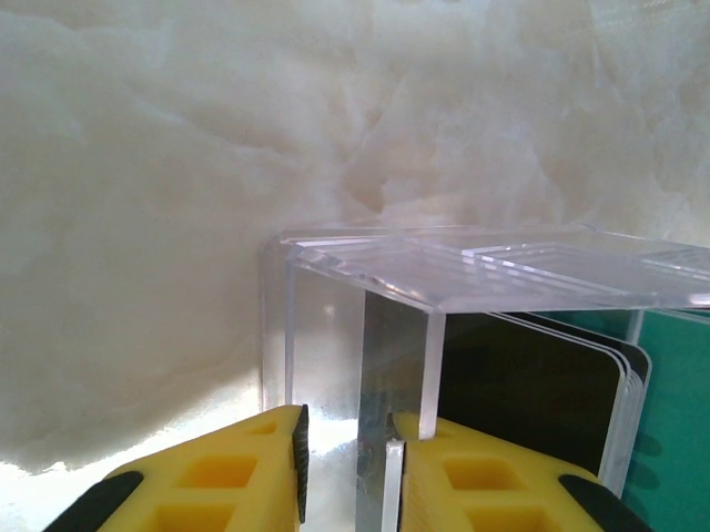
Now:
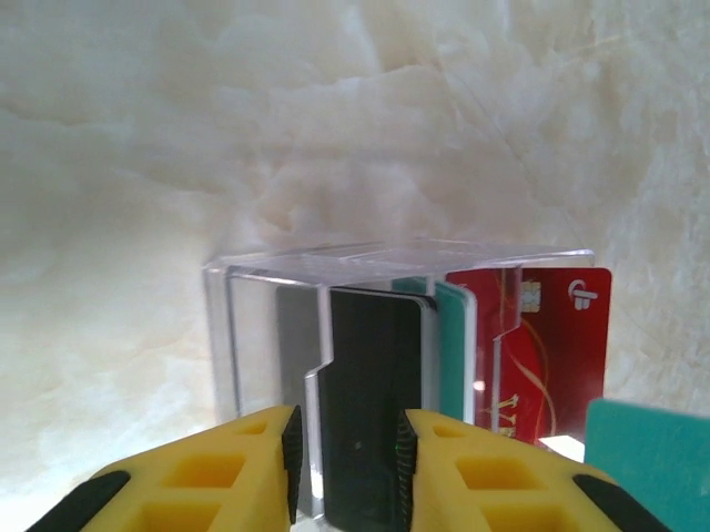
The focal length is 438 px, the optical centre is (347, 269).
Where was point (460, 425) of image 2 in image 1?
on the gripper
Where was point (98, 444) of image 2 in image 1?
hidden
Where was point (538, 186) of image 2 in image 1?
[664, 166]
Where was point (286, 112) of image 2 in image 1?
[393, 37]
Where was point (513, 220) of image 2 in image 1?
[631, 207]
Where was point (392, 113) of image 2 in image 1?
[522, 53]
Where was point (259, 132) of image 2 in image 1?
[354, 64]
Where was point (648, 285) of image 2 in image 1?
out of view
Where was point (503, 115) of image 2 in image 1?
[645, 69]
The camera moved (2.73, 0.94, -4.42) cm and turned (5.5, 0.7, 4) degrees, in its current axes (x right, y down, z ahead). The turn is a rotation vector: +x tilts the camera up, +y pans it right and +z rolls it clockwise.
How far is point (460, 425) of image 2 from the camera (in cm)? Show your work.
In image 1: it moves with the camera, so can't triangulate
Depth ~ 8.0 cm
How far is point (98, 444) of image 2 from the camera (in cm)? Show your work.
In image 1: hidden, so can't triangulate
Depth ~ 13.2 cm
